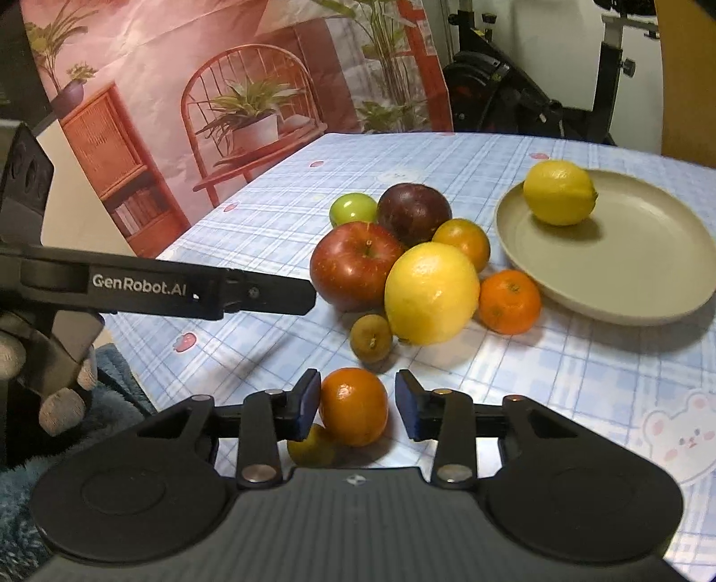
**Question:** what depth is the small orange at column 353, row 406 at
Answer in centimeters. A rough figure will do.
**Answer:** 14 cm

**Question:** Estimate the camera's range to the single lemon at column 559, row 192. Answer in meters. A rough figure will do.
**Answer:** 0.22 m

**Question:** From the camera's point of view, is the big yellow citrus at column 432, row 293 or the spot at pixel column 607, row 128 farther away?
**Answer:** the spot at pixel column 607, row 128

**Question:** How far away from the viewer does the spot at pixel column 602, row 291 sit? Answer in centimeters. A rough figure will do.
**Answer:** 19 cm

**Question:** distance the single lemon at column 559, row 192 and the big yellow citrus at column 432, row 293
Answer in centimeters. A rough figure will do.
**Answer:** 15 cm

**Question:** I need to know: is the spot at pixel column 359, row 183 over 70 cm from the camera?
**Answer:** no

